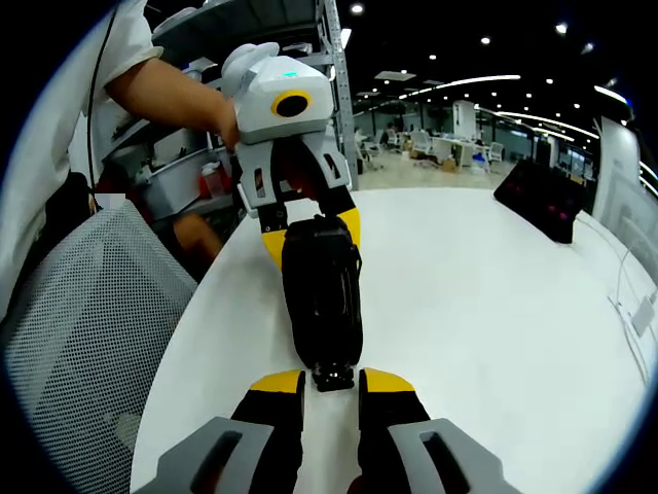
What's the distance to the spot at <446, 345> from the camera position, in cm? 14.2 centimeters
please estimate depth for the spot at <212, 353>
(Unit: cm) 15.7 centimeters
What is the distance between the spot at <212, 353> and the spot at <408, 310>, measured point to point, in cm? 17.6 centimeters
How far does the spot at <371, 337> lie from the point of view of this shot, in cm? 16.1 centimeters
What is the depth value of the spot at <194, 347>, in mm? 162 millimeters
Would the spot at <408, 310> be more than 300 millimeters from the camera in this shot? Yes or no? No
